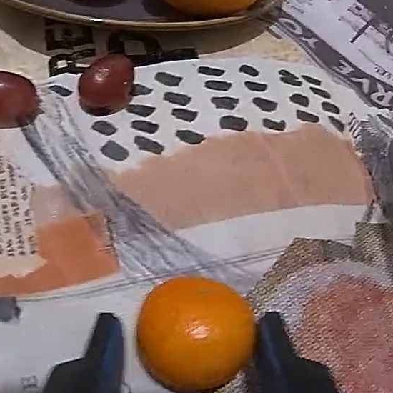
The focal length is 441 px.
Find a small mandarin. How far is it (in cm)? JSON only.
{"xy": [195, 336], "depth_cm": 10.5}
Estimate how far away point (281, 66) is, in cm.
20.9
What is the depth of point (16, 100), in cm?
15.3
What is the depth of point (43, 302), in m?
0.130
